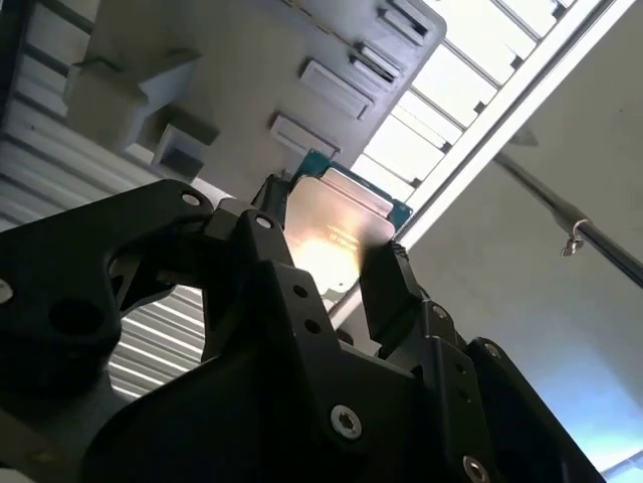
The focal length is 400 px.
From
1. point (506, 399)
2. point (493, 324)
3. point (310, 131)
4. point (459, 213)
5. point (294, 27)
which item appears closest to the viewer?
point (506, 399)

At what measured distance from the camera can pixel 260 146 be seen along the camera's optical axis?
0.33 m

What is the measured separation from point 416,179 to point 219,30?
0.654ft

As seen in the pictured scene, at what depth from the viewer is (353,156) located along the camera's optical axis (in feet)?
1.09

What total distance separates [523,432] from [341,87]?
10.40 inches

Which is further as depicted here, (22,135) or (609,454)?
(609,454)

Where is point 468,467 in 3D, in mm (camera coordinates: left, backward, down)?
(-25, -66, 38)

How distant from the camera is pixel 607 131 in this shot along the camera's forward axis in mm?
1172

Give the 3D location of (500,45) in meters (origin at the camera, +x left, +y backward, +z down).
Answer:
(-0.136, -0.298, -0.148)

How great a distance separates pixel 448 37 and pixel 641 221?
1.44 m

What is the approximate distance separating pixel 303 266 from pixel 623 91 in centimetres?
136.8

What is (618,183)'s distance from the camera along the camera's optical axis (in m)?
1.26

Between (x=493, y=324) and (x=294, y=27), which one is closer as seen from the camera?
(x=294, y=27)

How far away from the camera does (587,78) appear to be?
3.603 feet

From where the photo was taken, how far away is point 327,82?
297mm

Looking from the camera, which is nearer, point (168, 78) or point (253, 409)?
point (253, 409)

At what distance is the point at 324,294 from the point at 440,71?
23.1 cm

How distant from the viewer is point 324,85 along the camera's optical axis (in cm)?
29.8

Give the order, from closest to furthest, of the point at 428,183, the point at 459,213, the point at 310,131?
the point at 310,131, the point at 428,183, the point at 459,213

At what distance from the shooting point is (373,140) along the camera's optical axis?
1.101 ft

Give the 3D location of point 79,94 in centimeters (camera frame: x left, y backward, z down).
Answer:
(10.7, -17.5, -6.5)

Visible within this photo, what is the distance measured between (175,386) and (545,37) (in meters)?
0.35

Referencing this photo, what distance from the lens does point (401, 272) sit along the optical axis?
0.440ft
